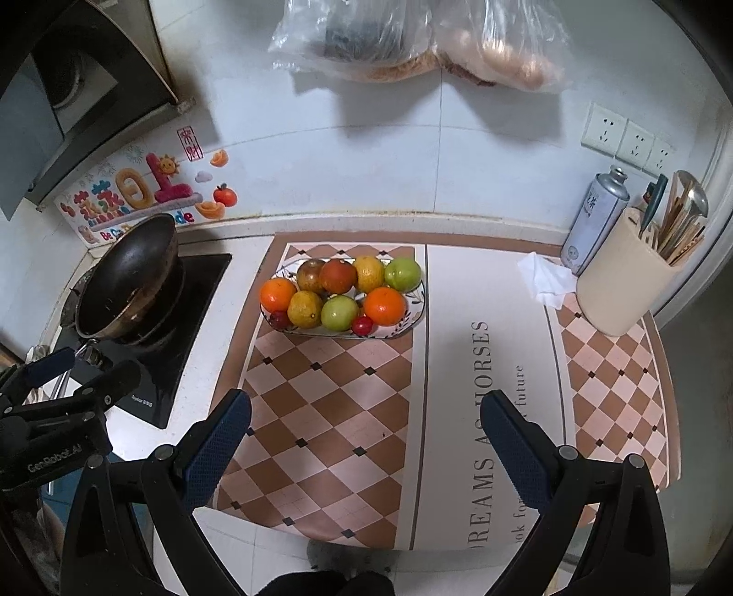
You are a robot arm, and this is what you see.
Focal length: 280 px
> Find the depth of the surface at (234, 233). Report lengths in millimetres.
608 millimetres
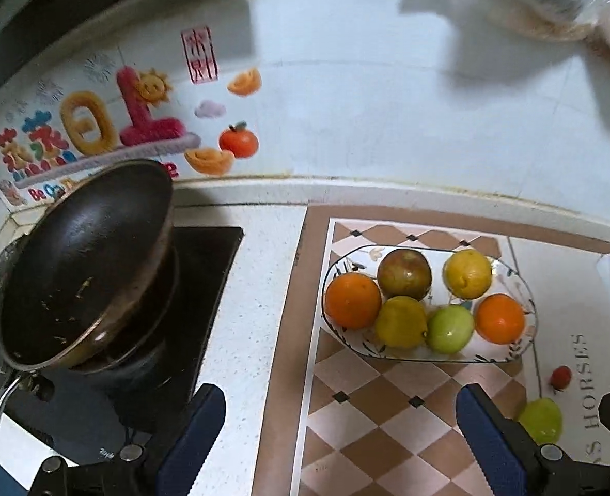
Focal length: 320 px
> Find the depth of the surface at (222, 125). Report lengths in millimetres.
432 millimetres
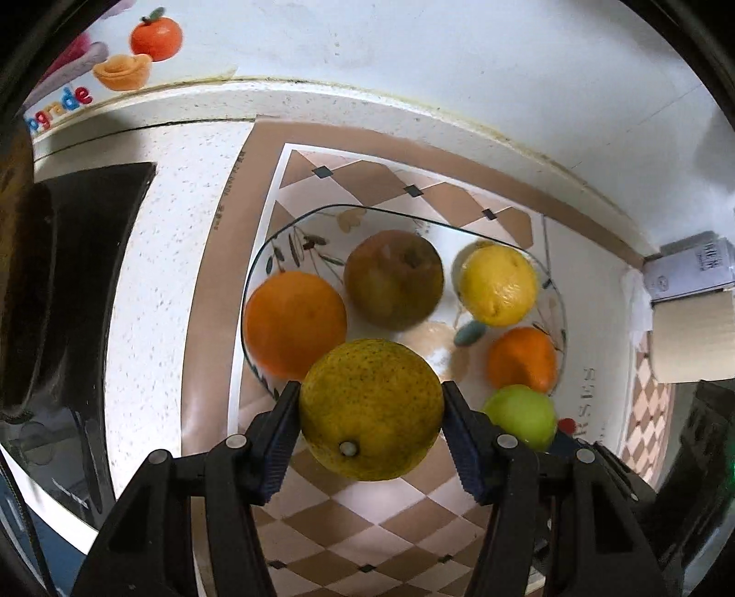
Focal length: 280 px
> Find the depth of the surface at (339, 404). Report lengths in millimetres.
87 millimetres
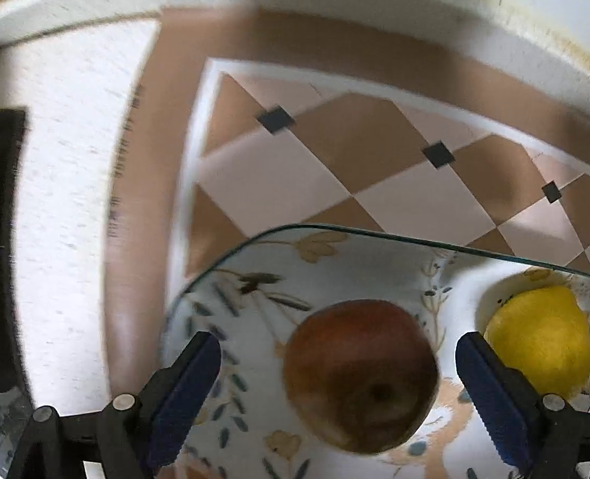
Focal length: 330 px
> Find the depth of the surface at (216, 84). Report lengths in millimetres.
144 millimetres
